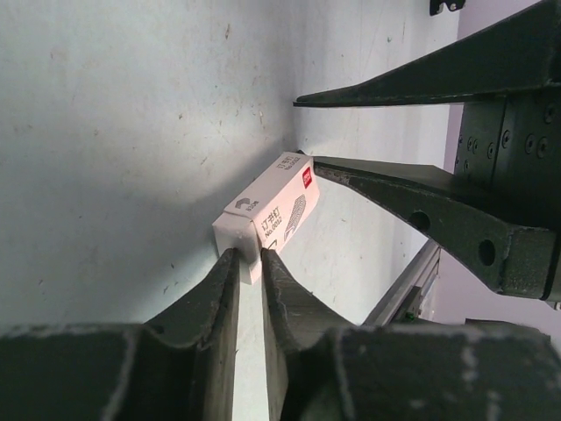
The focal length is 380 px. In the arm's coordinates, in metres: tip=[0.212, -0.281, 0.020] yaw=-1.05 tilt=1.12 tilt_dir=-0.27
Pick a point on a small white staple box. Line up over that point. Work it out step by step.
Small white staple box: pixel (258, 223)
Where the gripper would land: (217, 250)
Gap right in the image: about 0.003 m
Gap up in the image: about 0.013 m
Image right, in the arm's axes = (cos(yaw), sin(yaw)) = (cos(-1.05), sin(-1.05)) = (0.498, -0.867)
Image up, in the arm's axes = (-sin(yaw), cos(yaw)) = (0.867, 0.498)
Move = gap right * image right + gap up * image up = 0.003 * (0.498, -0.867) + 0.013 * (0.867, 0.498) = (0.013, 0.004) m
Target = tip + move = (0.212, -0.281) + (0.013, 0.004) = (0.225, -0.277) m
Distance to move = sqrt(0.013^2 + 0.004^2) = 0.014 m
Lined up before moving (within 0.02 m)? 0.014 < 0.02, so yes
